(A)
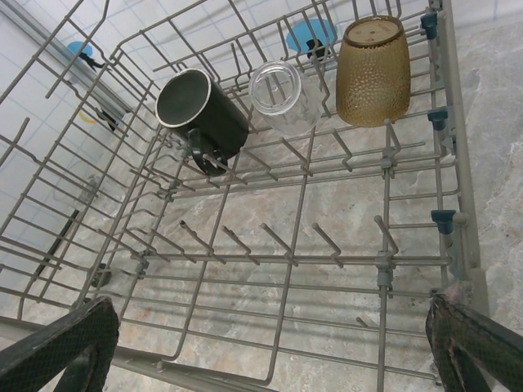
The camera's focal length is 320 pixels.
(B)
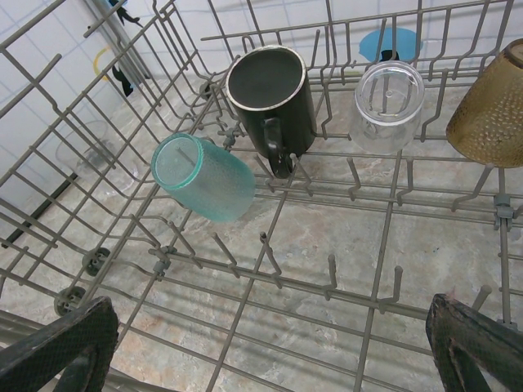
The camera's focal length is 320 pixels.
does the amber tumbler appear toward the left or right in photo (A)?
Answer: right
